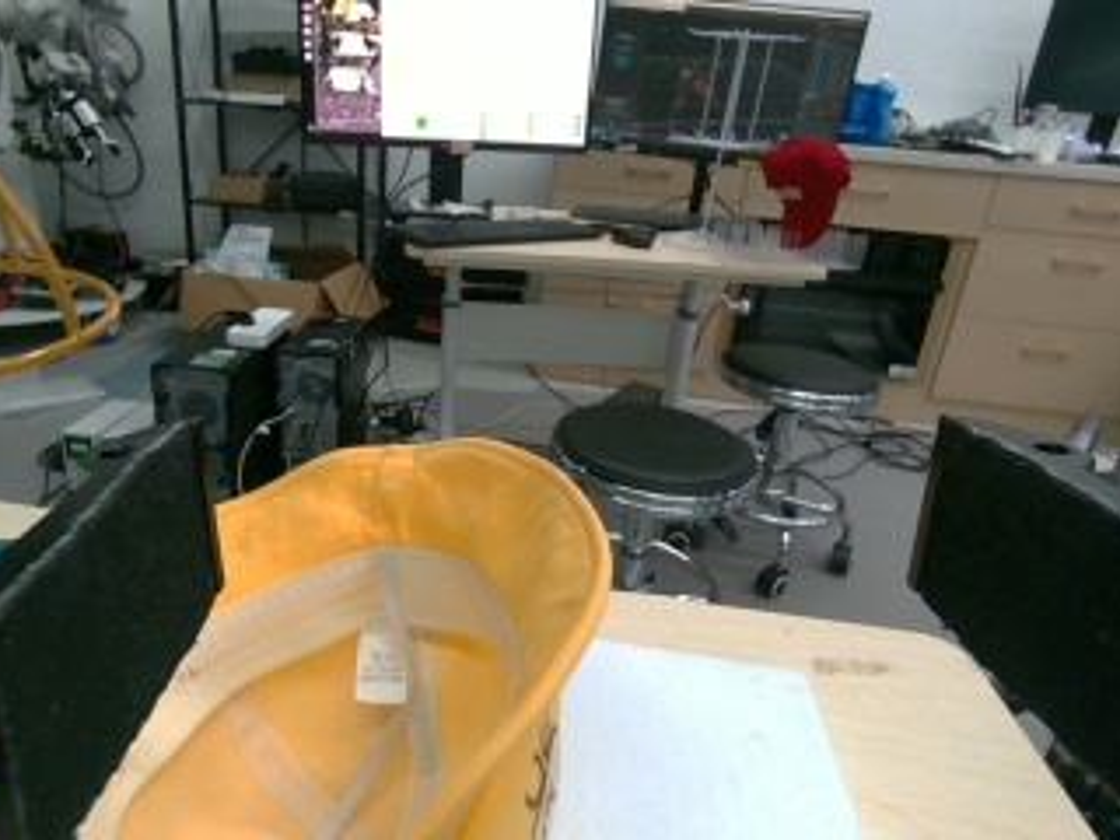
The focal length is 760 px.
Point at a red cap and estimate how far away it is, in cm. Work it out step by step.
Location: (806, 166)
Edge pixels: (797, 137), (823, 232)
Size in pixels = √((823 − 797)² + (232 − 137)²) = 98 px
Actual size ≈ 18.5 cm
Depth = focal length × actual size ÷ size in pixels = 760 × 18.5 ÷ 98 = 143.5 cm
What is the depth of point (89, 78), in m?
2.71
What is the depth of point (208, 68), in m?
3.04
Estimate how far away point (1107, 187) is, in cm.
218.4
